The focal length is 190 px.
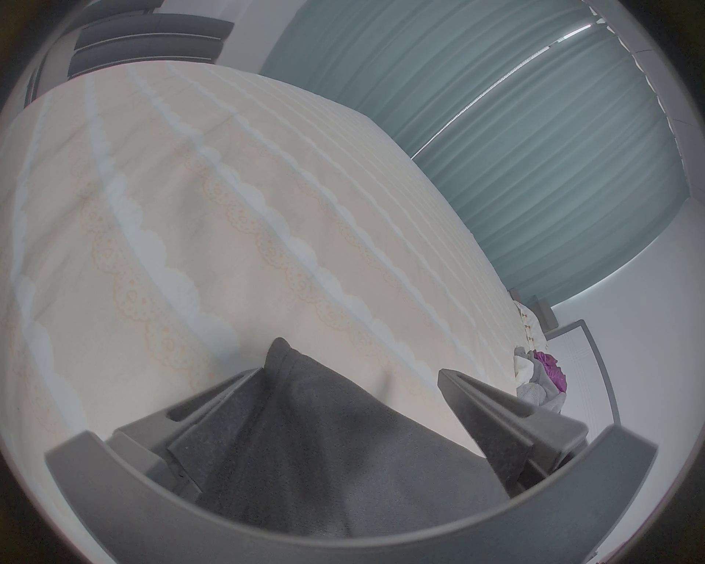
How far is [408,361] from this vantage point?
0.150 meters

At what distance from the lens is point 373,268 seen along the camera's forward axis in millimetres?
180

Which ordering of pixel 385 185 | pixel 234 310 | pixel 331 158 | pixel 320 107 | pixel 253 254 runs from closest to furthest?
pixel 234 310 < pixel 253 254 < pixel 331 158 < pixel 385 185 < pixel 320 107

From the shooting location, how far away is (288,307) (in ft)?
0.356

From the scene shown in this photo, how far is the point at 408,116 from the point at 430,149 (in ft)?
0.934

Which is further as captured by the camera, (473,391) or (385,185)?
(385,185)

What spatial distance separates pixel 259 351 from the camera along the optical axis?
0.087m

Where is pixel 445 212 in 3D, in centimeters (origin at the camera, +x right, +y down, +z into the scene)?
(35.9, -26.6, 66.0)

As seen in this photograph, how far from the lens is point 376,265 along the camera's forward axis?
0.608 feet

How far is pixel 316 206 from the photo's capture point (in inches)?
6.68

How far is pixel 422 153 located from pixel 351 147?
1.136 metres

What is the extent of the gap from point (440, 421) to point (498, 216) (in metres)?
1.534

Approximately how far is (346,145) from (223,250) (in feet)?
1.123

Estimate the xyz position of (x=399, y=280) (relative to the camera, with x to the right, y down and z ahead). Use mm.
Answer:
(51, -1, 199)

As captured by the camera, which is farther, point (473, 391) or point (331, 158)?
point (331, 158)

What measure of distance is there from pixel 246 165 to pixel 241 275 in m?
0.108

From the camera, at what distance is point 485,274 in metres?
0.663

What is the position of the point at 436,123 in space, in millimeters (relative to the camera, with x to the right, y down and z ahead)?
(574, -1073, 992)

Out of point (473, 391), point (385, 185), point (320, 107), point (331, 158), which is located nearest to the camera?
point (473, 391)

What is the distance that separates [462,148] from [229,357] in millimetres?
1552

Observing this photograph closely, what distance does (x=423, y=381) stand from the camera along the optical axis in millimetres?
150

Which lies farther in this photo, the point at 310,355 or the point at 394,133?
the point at 394,133

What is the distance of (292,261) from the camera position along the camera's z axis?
0.410 ft
